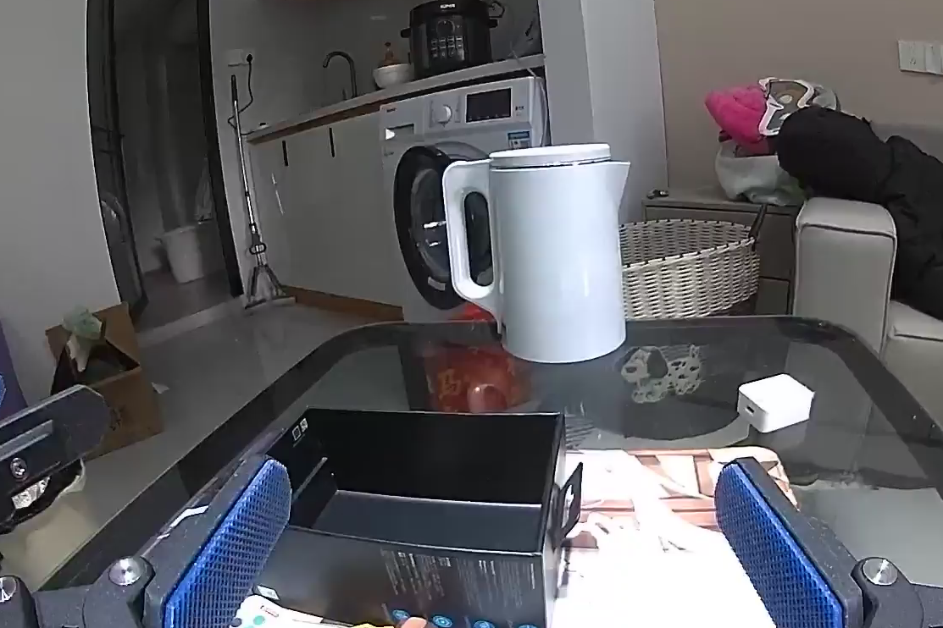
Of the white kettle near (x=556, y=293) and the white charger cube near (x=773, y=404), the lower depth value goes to the white charger cube.
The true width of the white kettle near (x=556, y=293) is 0.191m.
